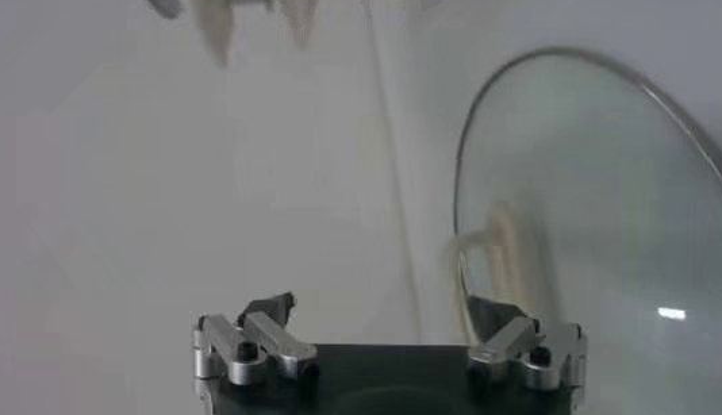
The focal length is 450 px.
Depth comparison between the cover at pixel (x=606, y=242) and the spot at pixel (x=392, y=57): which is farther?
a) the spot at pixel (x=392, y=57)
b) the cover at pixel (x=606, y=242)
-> a) the spot at pixel (x=392, y=57)
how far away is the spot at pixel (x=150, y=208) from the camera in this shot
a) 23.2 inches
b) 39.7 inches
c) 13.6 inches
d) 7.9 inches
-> a) 23.2 inches
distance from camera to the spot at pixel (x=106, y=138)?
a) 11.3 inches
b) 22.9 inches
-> b) 22.9 inches
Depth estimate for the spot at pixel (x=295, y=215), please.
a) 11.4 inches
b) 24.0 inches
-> b) 24.0 inches
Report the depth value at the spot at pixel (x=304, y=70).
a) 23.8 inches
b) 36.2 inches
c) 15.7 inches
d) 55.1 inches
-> a) 23.8 inches
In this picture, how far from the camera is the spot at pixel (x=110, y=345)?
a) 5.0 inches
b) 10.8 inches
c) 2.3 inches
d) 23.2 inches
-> d) 23.2 inches
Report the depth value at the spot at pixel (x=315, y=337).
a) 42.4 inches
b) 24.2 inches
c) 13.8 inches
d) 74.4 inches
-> b) 24.2 inches
